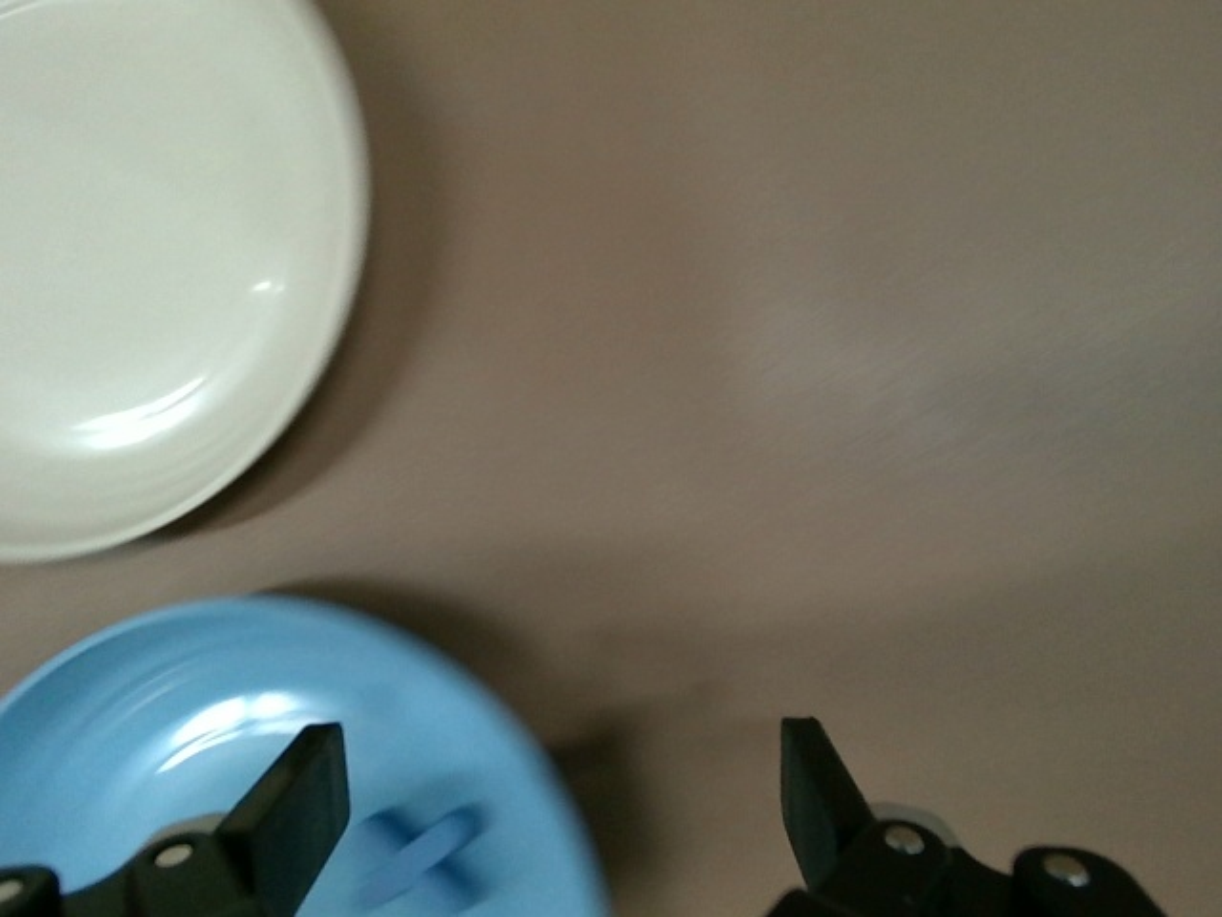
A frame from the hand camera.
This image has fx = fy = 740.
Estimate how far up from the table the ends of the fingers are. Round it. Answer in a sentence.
The tips are 2 inches up.
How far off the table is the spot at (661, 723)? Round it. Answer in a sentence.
Its height is 0 inches.
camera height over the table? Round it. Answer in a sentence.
The camera is at 9 inches.
